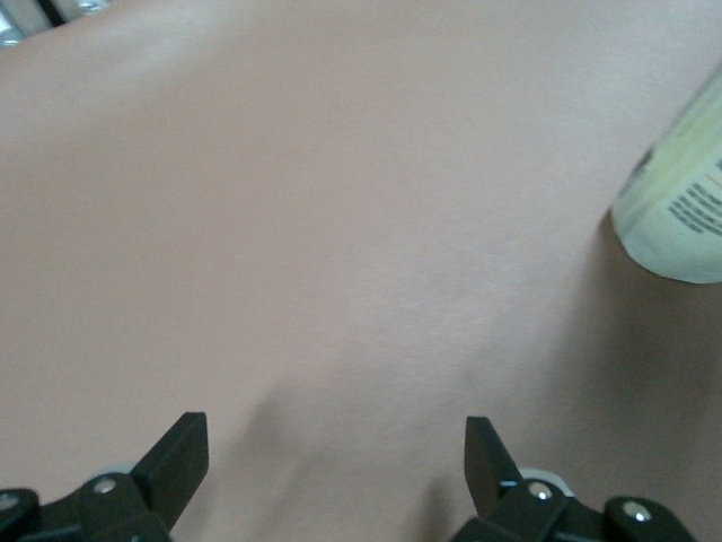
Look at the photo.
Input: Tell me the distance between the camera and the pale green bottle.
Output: 20 cm
